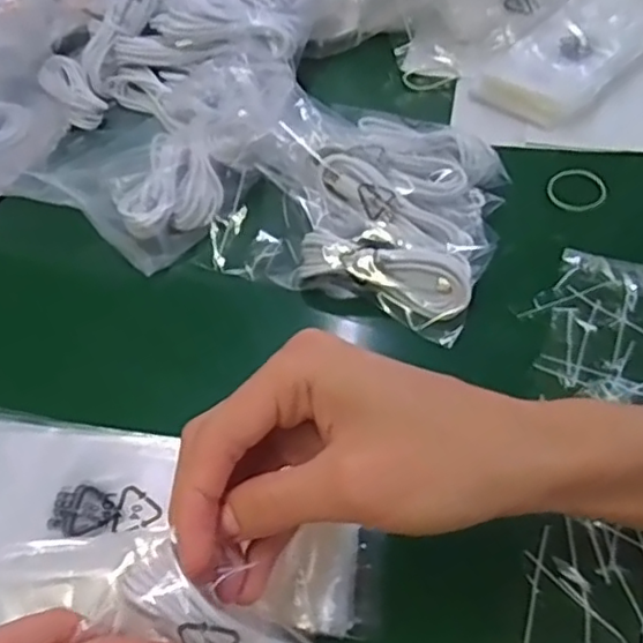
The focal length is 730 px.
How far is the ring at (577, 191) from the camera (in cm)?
45.0
